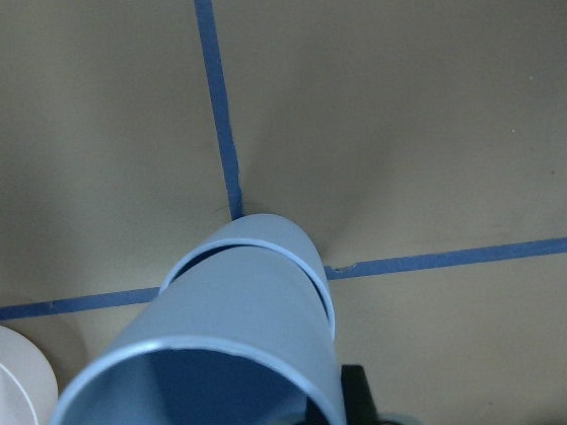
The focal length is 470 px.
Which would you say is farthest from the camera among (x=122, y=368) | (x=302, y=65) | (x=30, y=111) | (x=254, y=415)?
(x=30, y=111)

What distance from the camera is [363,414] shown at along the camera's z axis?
123 millimetres

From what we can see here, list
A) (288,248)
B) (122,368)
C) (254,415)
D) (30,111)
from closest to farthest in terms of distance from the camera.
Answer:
(122,368) < (254,415) < (288,248) < (30,111)

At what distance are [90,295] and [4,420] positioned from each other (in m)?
0.124

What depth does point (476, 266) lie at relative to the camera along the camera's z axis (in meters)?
0.294

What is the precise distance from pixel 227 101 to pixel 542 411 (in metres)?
0.296

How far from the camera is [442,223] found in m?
0.290

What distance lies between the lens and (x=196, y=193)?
11.77 inches

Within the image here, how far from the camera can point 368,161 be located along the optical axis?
285 millimetres

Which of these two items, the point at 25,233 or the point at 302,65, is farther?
the point at 25,233

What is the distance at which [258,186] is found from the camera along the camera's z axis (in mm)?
295

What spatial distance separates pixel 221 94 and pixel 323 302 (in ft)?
0.473

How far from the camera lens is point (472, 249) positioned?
0.292m

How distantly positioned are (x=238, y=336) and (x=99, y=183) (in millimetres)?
218

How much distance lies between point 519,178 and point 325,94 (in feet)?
0.422

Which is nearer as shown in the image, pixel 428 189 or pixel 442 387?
pixel 428 189

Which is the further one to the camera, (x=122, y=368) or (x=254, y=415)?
(x=254, y=415)

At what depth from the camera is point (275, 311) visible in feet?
0.462

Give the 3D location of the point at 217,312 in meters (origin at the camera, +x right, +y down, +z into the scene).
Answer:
(-0.018, 0.027, 0.129)

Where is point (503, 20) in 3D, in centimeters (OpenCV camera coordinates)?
(12.4, -10.8, 26.1)

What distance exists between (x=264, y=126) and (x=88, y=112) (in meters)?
0.108

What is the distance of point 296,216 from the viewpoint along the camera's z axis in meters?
0.297

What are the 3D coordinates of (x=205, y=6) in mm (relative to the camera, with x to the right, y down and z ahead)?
(-45, -118, 274)
